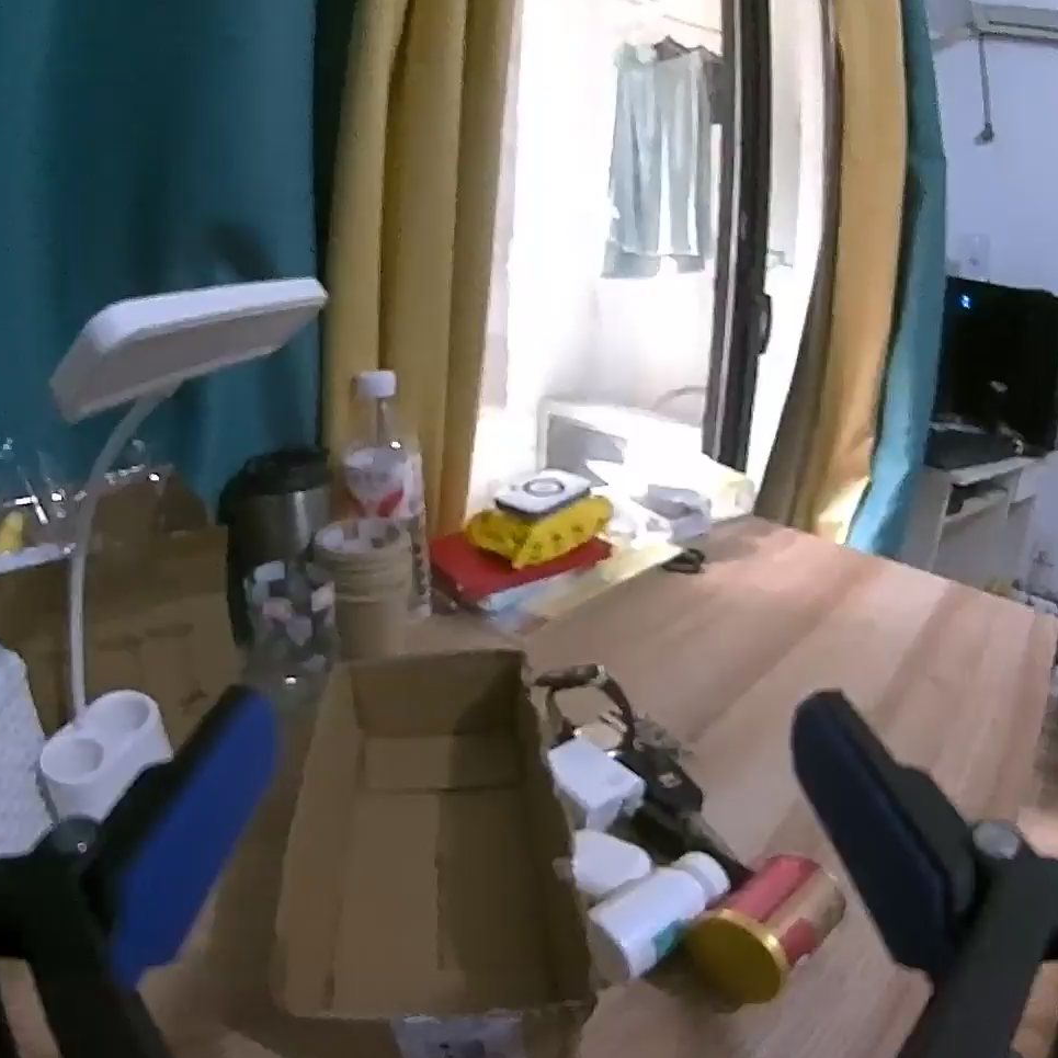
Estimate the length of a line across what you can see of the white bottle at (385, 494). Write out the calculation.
Real span ≈ 6.2 cm
Endpoints: (350, 497), (423, 491)
Apparent span = √((423 - 350)² + (497 - 491)²) = 73 px
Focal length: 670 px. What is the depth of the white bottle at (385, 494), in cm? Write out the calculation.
Depth = focal length × real span / apparent span = 670 × 6.2 / 73 = 56.9 cm
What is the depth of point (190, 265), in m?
0.426
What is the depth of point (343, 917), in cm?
29.6
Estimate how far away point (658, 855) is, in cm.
34.9
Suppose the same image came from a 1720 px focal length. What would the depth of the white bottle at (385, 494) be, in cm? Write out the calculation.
Depth = focal length × real span / apparent span = 1720 × 6.2 / 73 = 146.1 cm
